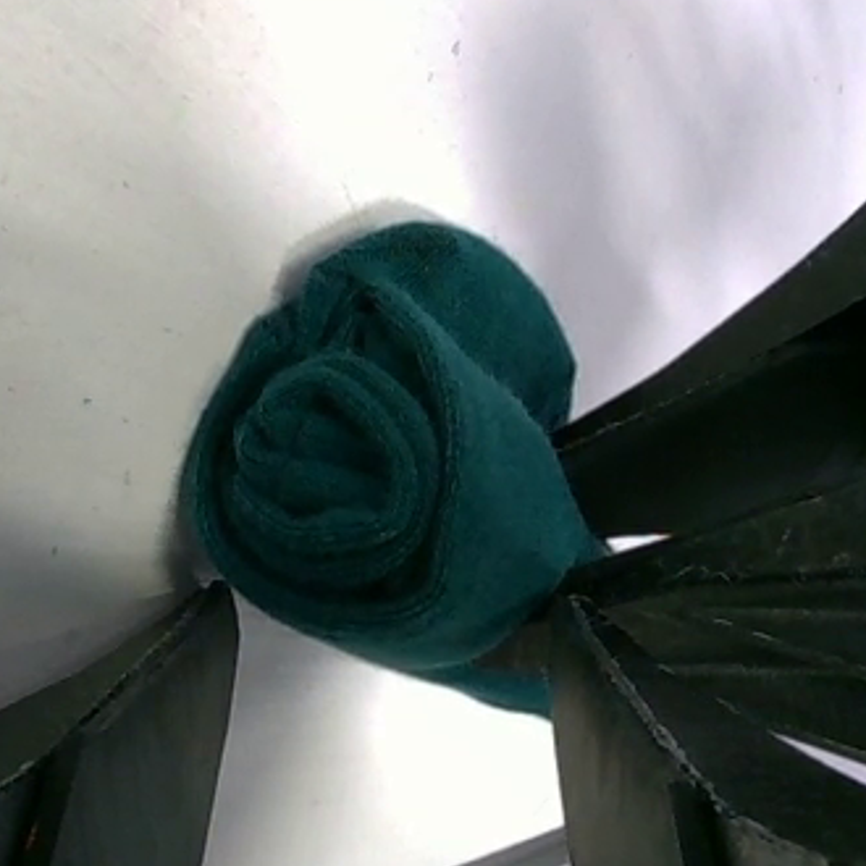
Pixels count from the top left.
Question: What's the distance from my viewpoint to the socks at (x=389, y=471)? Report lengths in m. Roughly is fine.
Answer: 0.12 m, roughly.

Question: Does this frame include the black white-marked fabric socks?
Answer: no

